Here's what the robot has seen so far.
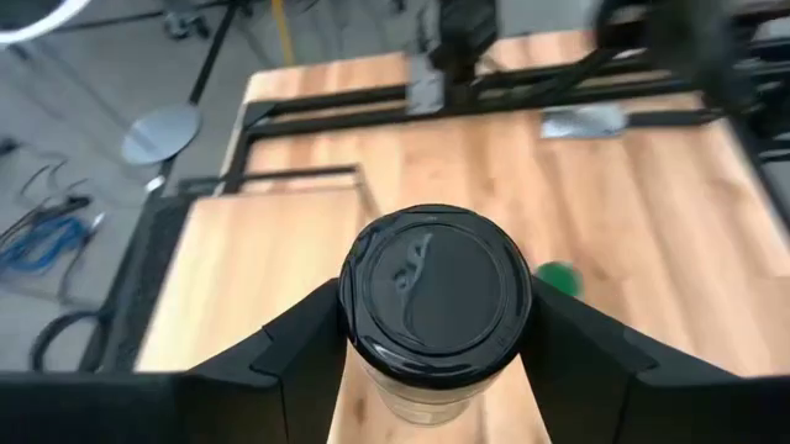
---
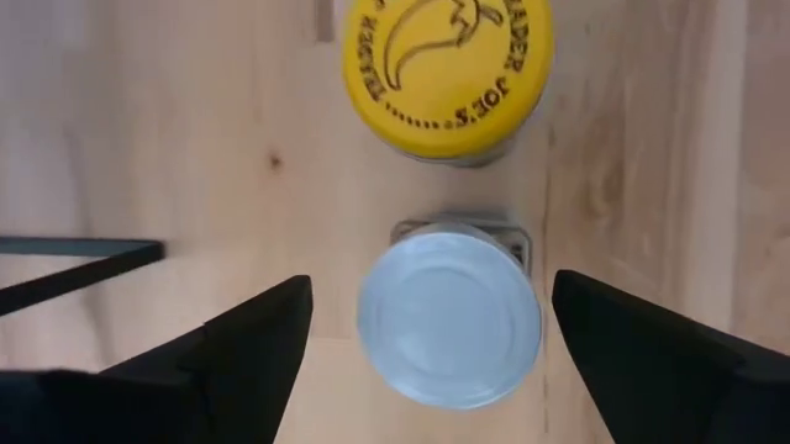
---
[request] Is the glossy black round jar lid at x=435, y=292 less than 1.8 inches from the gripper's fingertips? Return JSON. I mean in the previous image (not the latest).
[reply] {"answer": true}
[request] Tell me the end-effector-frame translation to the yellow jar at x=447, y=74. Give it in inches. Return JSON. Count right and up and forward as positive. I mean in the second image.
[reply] {"right_in": 0.0, "up_in": 2.2, "forward_in": -0.1}
